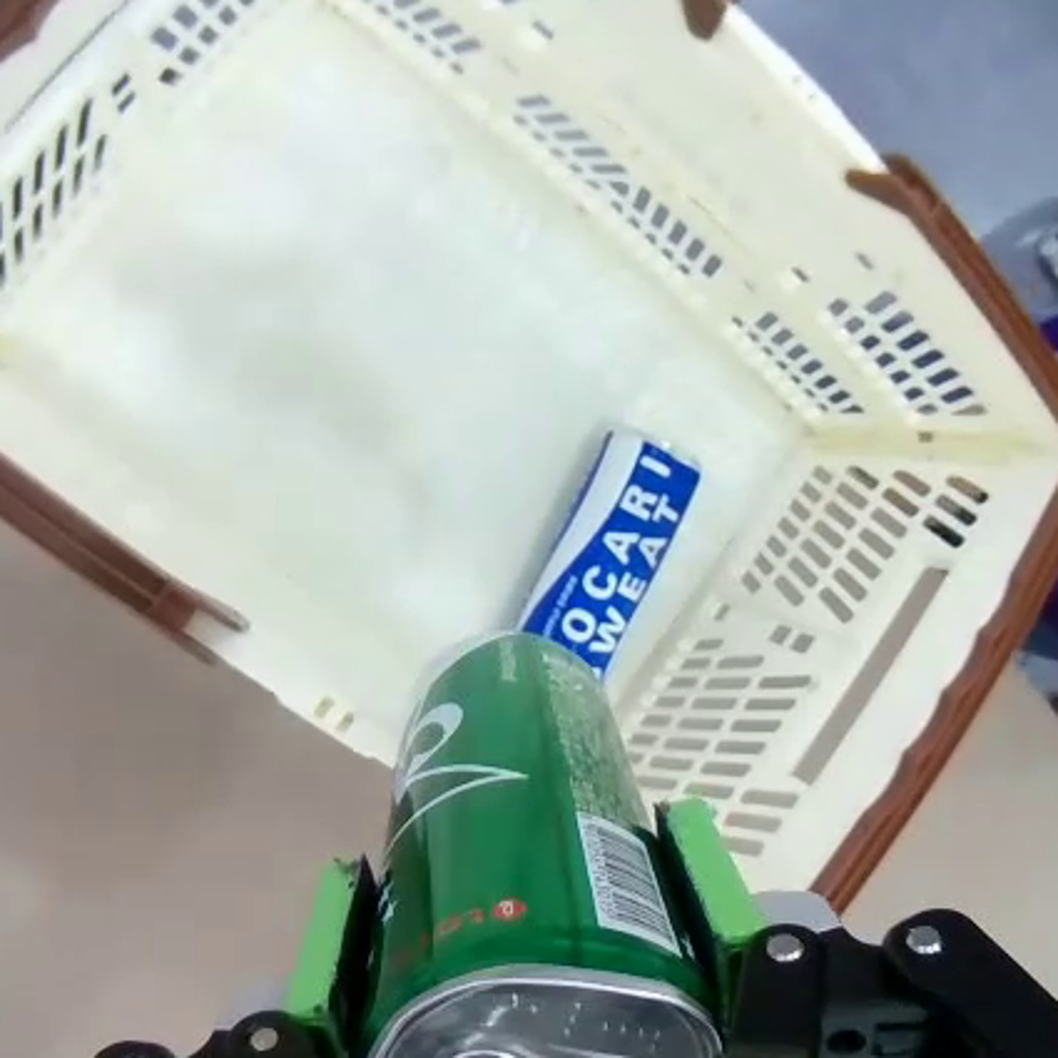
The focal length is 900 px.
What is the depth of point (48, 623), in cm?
39.3
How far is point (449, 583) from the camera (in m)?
0.439
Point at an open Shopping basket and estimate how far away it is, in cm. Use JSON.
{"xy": [302, 349], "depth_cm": 39.7}
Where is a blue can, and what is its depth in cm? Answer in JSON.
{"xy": [611, 556], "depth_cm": 41.9}
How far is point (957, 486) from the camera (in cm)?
35.6
